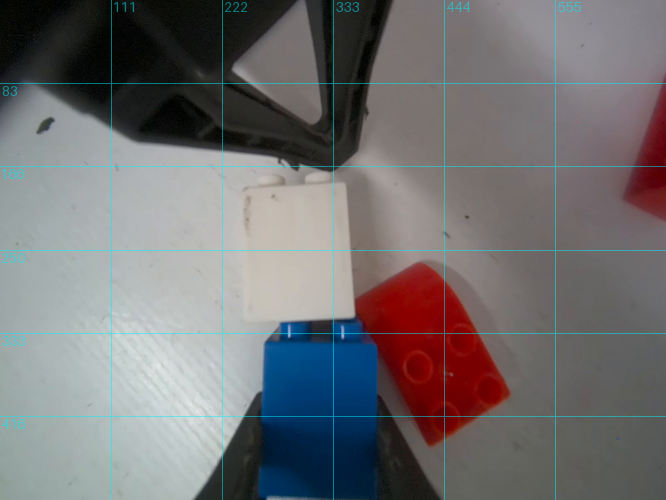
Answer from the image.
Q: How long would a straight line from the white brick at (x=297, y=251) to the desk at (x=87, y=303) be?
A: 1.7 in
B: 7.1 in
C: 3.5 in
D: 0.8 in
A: C
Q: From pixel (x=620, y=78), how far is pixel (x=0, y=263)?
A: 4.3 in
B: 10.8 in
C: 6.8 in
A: B
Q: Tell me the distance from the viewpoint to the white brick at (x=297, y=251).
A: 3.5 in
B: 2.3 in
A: A
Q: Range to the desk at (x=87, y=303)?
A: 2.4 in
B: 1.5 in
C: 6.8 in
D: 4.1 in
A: D
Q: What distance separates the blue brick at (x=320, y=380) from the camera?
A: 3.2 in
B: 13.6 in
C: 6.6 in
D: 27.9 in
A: A
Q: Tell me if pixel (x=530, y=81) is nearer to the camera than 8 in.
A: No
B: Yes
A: B
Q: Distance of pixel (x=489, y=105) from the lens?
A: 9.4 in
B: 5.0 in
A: B
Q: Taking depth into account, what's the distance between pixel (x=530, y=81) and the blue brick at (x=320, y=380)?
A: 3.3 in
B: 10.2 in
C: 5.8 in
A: C
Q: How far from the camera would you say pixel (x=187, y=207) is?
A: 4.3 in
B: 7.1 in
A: A
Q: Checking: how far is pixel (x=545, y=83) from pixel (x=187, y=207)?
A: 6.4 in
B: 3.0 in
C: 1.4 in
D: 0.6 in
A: A
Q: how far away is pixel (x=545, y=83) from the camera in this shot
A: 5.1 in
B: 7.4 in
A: A
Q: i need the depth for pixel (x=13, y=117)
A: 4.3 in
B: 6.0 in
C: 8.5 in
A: A
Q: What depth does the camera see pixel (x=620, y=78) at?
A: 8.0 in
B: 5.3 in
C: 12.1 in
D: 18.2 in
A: B
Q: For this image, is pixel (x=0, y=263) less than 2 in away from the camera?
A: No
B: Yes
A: A
